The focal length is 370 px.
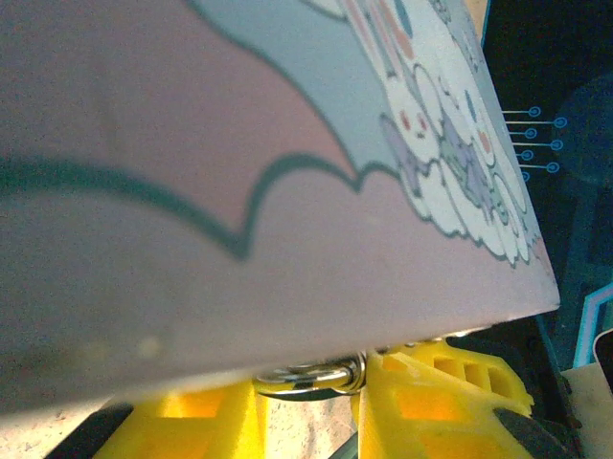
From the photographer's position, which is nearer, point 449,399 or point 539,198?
point 449,399

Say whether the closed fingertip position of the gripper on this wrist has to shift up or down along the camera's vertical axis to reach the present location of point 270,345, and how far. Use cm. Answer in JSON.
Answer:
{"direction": "up", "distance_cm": 2.1}

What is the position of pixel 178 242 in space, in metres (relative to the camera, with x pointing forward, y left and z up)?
(0.037, 0.013, -0.001)

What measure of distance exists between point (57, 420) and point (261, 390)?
0.09 metres

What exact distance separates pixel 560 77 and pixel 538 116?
0.221 feet

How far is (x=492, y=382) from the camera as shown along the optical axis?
0.463 ft

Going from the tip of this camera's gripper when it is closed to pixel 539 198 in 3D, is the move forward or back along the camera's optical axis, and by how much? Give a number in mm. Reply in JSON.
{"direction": "forward", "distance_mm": 513}

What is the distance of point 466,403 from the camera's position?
0.07 meters

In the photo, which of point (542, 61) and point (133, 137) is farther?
point (542, 61)

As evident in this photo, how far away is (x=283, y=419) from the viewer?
0.25 meters

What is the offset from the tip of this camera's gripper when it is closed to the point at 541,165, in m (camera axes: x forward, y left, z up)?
(0.515, -0.386, 0.138)

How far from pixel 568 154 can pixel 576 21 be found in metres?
0.22

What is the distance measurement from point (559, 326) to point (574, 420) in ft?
1.69

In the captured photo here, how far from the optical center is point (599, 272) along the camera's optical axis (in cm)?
55.6

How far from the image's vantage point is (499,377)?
0.14 m

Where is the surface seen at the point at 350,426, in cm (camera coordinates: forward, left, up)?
(35.7, -4.2, -19.1)

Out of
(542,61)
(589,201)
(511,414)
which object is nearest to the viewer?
(511,414)

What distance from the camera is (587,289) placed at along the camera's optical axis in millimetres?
561

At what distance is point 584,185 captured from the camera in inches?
22.63

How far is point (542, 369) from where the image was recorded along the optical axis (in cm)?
15.7

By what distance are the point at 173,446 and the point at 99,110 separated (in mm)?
51

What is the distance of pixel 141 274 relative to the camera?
34mm

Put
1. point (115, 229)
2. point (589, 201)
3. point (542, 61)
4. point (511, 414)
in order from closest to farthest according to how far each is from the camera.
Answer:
point (115, 229), point (511, 414), point (589, 201), point (542, 61)

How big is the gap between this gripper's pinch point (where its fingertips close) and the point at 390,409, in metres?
0.03

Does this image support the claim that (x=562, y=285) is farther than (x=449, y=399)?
Yes

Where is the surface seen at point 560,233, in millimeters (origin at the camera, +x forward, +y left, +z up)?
(586, -404, -8)

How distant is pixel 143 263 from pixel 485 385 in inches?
5.69
